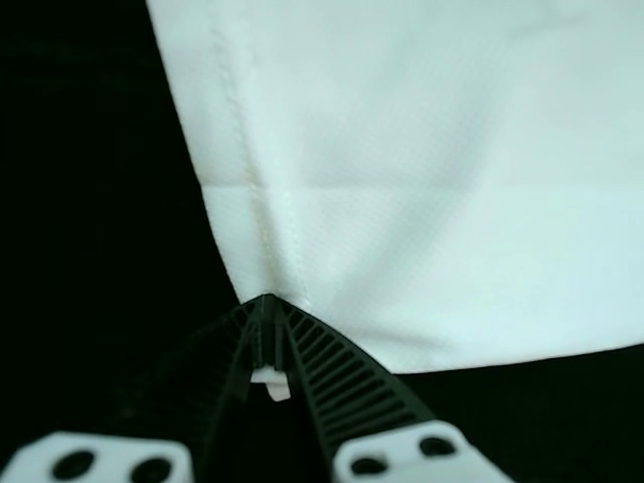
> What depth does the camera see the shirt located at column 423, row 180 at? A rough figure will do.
Approx. 15 centimeters
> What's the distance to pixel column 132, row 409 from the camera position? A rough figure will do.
Approx. 8 centimeters
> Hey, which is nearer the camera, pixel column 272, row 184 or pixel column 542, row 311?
Pixel column 272, row 184
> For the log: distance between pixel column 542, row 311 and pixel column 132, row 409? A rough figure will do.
Approx. 14 centimeters
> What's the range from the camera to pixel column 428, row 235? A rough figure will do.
Approx. 15 centimeters
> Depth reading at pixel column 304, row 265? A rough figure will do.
Approx. 14 centimeters
